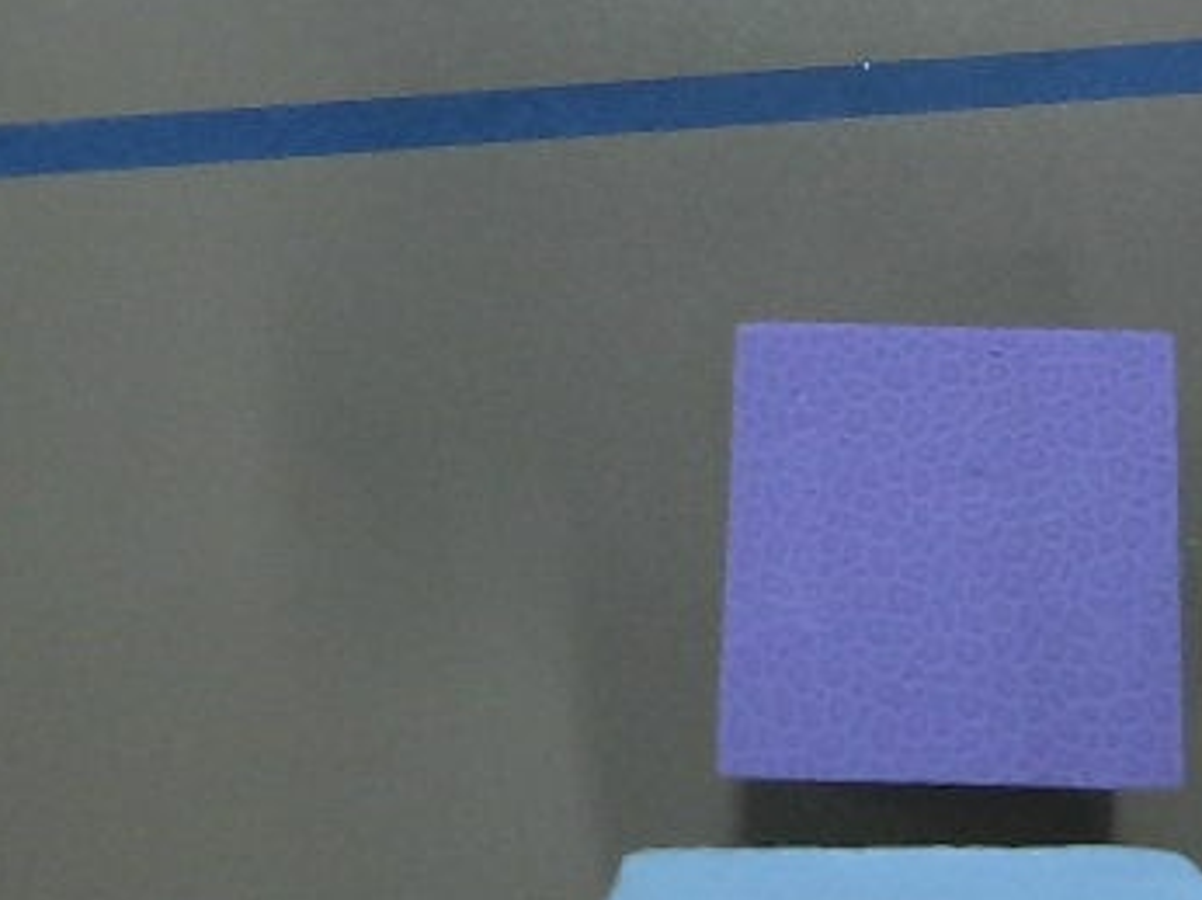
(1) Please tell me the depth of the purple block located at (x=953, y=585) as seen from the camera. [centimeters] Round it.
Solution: Approximately 23 cm.
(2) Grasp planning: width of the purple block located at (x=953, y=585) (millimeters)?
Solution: Around 63 mm across.
